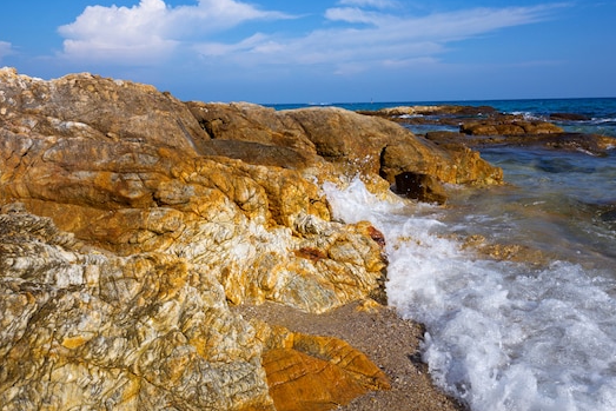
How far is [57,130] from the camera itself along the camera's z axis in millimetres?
8196

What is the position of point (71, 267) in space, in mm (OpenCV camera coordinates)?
(-1923, 506, 3994)

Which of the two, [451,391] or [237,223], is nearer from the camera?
[451,391]

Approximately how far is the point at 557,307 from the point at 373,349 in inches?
120

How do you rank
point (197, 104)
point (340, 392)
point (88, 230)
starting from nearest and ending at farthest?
point (340, 392) → point (88, 230) → point (197, 104)

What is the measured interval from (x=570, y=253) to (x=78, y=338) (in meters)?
9.33

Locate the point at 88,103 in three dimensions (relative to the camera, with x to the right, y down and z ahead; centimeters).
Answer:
(-432, -202, 963)

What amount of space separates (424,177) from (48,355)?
12.8m

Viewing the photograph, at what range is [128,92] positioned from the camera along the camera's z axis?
10682 mm

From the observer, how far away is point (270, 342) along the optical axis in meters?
5.57

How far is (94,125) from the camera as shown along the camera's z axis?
30.0 ft

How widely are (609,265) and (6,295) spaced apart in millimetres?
9704

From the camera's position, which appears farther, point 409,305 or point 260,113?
point 260,113

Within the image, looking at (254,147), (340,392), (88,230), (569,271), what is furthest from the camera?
(254,147)

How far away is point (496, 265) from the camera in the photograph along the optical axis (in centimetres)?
918

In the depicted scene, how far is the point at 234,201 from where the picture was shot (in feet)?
26.0

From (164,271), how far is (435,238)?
7219mm

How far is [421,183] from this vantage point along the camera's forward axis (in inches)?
584

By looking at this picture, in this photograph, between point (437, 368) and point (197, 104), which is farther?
point (197, 104)

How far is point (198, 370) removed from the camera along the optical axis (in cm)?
423

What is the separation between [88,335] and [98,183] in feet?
12.0

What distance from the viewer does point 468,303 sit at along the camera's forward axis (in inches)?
294

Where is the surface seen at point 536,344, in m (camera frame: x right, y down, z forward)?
(2.90, 1.76, 6.28)
